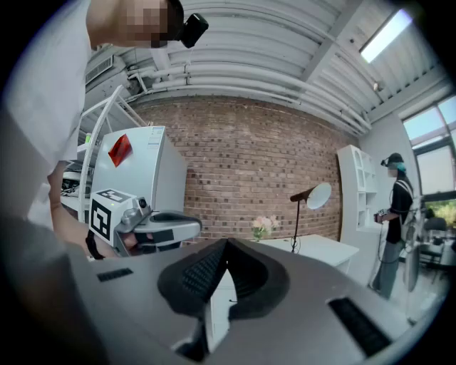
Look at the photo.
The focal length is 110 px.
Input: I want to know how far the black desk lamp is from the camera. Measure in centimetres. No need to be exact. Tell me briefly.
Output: Estimated at 44 cm.
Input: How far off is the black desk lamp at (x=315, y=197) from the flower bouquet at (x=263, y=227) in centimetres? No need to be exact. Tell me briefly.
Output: ~34 cm
